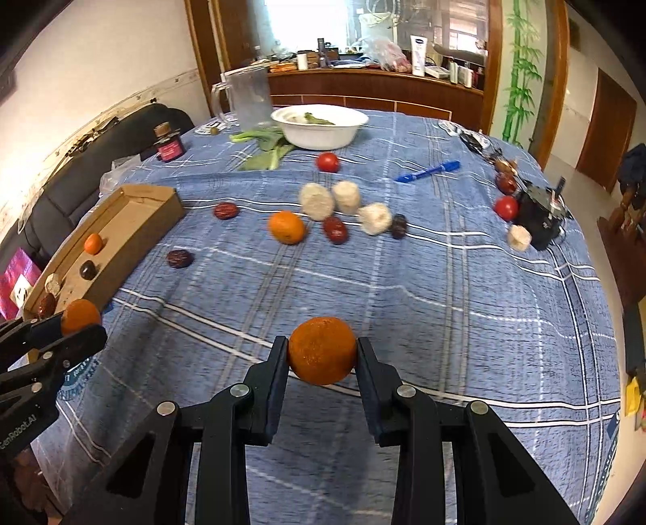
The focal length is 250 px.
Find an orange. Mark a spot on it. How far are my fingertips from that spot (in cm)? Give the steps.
Where the fingertips would meet: at (321, 346), depth ≈ 12.9 cm
Orange: at (321, 350), depth ≈ 10.5 cm
Forward = object depth - fingertip depth = 10.5 - 12.9 = -2.4 cm
Right of the fingertips ≈ 0.0 cm
Down from the fingertips ≈ -0.5 cm
Total distance = √(forward² + right² + down²) = √((-2.4)² + 0.0² + (-0.5)²) = 2.5 cm
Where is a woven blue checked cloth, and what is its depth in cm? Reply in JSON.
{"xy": [472, 318], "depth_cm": 16.8}
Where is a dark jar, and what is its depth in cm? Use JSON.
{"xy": [169, 146], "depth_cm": 40.8}
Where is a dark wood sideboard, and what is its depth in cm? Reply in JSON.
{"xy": [351, 88], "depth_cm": 71.7}
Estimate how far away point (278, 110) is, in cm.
34.6
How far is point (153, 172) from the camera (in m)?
0.403
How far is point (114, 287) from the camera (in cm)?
21.2
